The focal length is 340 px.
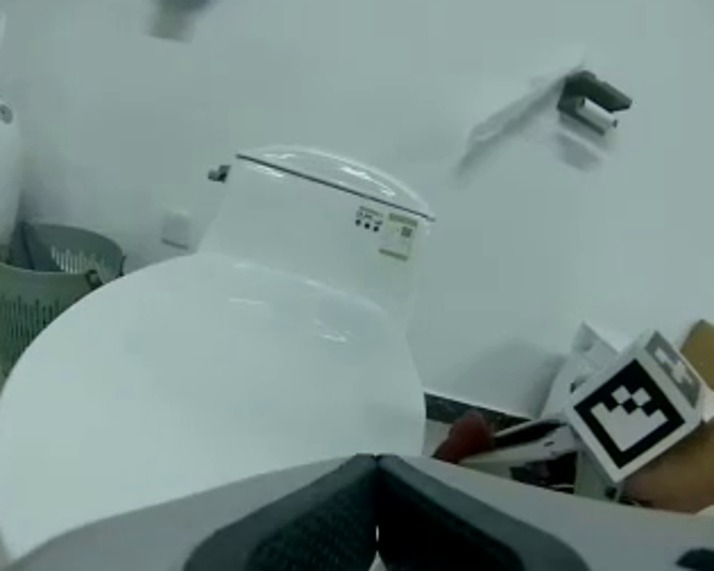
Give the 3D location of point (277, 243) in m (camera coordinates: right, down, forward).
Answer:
(-0.137, -0.073, 0.581)

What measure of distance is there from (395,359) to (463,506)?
318 millimetres

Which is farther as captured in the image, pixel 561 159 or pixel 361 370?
pixel 561 159

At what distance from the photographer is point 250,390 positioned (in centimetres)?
26.2

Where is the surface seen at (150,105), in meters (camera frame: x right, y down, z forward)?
(-0.586, -0.511, 0.828)

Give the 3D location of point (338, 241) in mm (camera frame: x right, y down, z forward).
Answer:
(-32, -77, 588)

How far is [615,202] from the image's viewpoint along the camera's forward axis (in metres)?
0.865

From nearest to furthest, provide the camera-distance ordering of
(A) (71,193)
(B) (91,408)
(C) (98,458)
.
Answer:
(C) (98,458), (B) (91,408), (A) (71,193)

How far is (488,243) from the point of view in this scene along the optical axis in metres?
0.916

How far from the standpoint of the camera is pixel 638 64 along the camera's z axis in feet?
2.424

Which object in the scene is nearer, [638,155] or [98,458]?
[98,458]

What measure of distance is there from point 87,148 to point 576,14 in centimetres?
149.2

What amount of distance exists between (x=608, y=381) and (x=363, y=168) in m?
0.500

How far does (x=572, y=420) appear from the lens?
189 millimetres

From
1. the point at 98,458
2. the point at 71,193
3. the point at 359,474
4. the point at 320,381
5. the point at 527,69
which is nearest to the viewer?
the point at 359,474

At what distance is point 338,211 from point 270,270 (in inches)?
6.57

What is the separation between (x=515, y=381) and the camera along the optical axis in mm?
1039

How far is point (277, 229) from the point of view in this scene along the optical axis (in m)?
0.579

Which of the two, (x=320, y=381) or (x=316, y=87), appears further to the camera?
(x=316, y=87)

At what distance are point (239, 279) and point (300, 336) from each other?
13.5 centimetres

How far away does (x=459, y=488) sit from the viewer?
8.4 centimetres

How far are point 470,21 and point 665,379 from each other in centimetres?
96.7

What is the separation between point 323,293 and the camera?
1.593ft
